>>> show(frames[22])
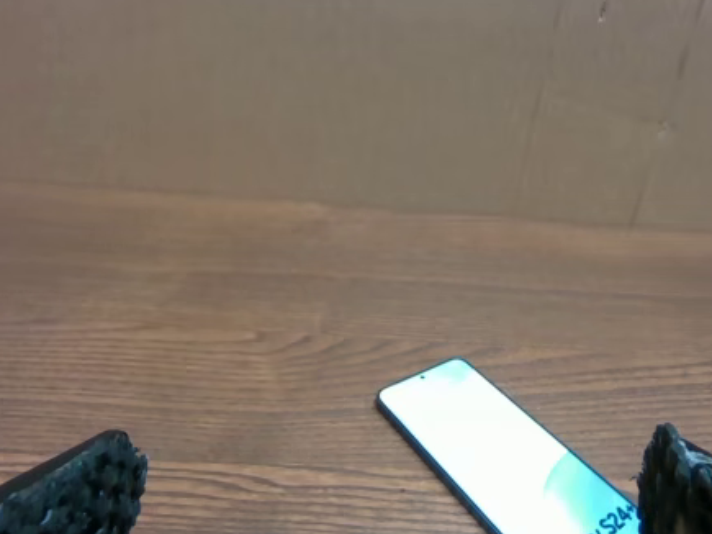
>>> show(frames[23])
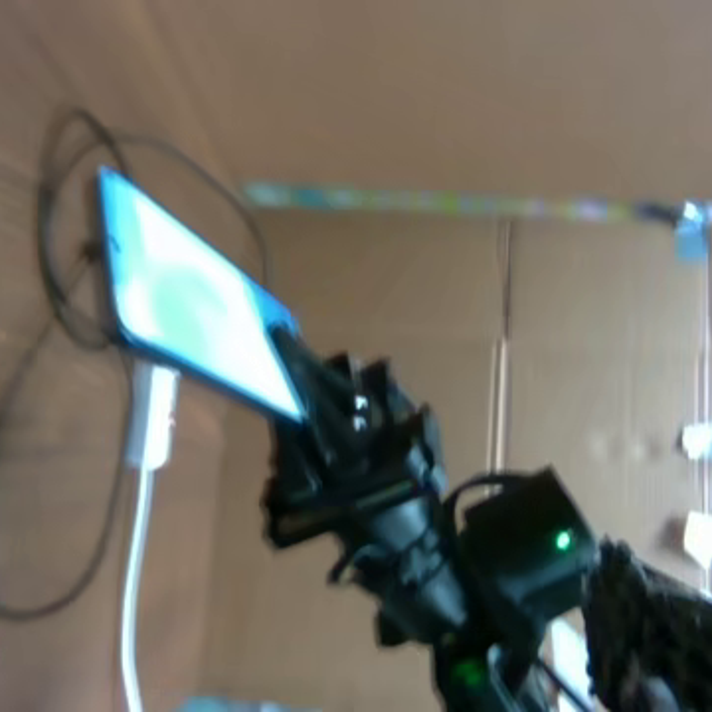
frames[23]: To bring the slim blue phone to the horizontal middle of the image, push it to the right.
